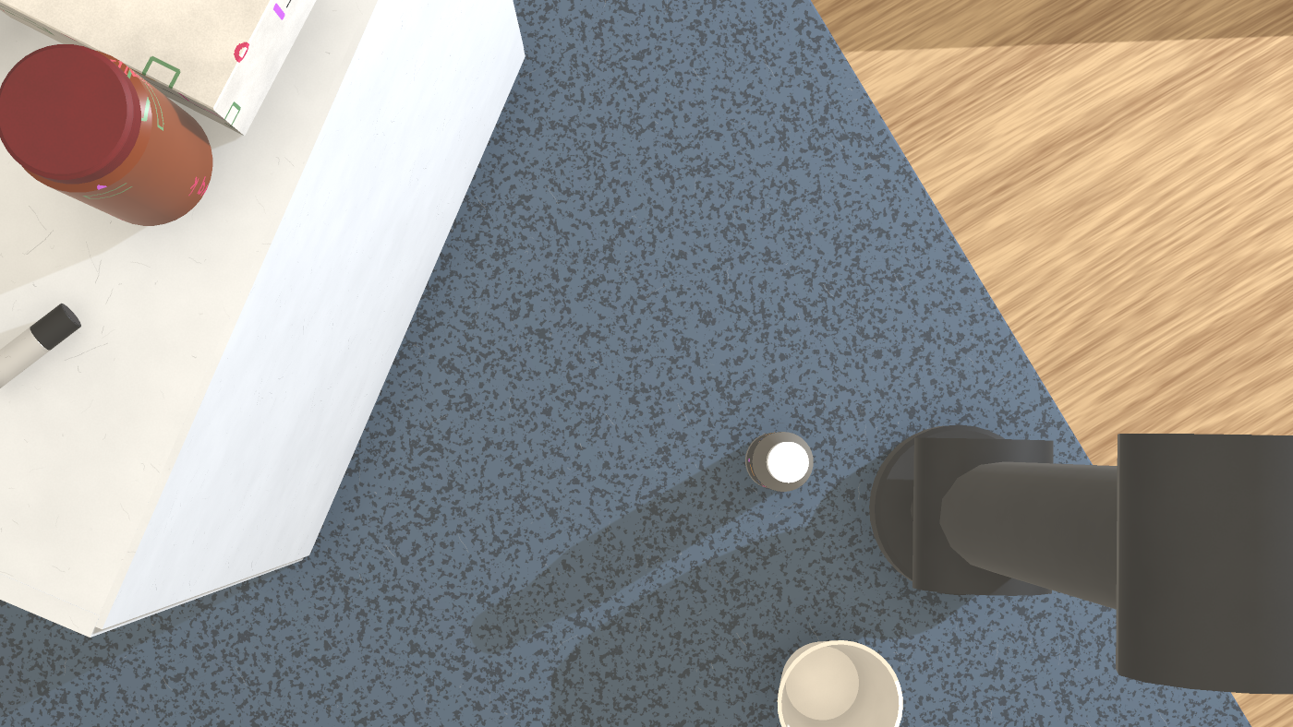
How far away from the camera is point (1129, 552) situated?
74.3 cm

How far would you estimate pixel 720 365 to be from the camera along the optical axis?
1.325 m

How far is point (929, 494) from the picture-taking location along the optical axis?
3.889ft

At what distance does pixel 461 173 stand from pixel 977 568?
1.589 ft

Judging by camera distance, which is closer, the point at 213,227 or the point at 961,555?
the point at 213,227

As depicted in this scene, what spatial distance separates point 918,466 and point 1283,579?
506mm

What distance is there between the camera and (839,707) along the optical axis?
1.310 metres

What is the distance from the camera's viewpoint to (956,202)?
1.995 meters

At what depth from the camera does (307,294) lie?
915 mm

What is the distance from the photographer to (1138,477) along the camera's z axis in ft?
2.421

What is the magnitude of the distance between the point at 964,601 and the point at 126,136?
84.9 centimetres

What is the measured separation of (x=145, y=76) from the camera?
0.736 m

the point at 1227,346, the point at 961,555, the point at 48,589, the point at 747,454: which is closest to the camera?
the point at 48,589

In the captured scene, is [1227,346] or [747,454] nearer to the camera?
[747,454]

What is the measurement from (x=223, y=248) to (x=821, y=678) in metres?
0.692

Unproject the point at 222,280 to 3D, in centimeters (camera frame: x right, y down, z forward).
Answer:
(-20.3, -4.0, 79.1)

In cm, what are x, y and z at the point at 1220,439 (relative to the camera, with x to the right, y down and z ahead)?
(24.6, 3.3, 71.0)
